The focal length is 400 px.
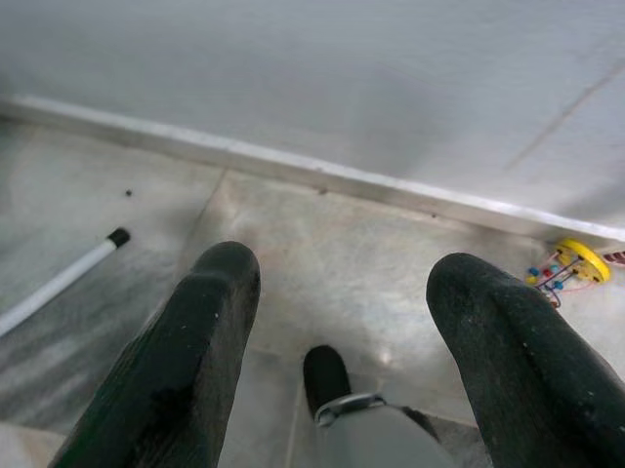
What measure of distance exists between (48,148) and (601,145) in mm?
891

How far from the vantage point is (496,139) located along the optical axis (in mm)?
435

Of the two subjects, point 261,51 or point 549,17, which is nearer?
point 549,17

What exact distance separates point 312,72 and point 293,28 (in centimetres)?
5.8

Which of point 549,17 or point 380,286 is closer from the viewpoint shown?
point 549,17

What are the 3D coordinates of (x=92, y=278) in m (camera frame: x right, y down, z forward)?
(-0.382, 0.074, 0.676)

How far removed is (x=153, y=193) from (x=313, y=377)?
42.5 cm

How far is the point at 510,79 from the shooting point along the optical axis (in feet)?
1.11

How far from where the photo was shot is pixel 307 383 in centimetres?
63.4

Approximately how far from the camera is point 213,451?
70 millimetres

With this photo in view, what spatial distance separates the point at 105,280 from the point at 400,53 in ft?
1.95

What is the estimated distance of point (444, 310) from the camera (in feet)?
0.32

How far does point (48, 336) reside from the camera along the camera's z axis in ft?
2.14

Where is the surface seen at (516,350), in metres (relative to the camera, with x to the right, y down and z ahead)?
(0.033, 0.019, 0.065)

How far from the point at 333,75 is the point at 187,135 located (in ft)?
1.08

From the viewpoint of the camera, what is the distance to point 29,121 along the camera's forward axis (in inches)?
30.57

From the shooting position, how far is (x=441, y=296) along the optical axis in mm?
97

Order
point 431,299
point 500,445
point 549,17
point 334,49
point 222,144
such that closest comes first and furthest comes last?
point 500,445 < point 431,299 < point 549,17 < point 334,49 < point 222,144

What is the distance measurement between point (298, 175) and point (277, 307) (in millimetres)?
225

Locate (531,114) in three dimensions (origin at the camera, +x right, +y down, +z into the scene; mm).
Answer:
(206, -115, 378)

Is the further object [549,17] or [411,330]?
[411,330]

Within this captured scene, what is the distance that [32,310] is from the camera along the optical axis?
1.901 feet

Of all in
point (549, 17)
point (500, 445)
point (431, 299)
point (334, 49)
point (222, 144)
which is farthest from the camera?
point (222, 144)
